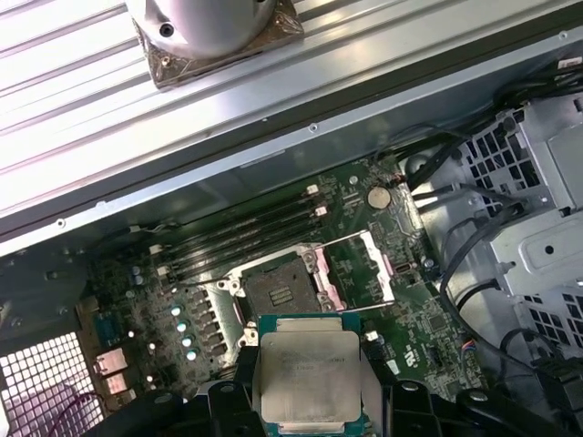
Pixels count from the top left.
### Which of these two is further from the camera: the cpu cover near <362, 266>, point <567, 100>?
The cpu cover near <362, 266> is the farther one.

### Given point <376, 203> and point <79, 249>, return the one closer to the camera.
Point <79, 249> is closer to the camera.

### Would point <446, 325> be farther from the viewpoint than point <219, 401>? Answer yes or no.
Yes.

### So how far away from us is point <451, 161> in this picture?
Somewhere near 0.348 m.

### What's the camera depth reading for point <54, 253>?
0.251 m or so.

### Can you measure the cpu cover near <362, 266> to point <446, 325>?
That's roughly 0.091 m.

### Could you tell me how far apart point <219, 401> and point <79, 249> really are?
Around 0.224 m, point to point.

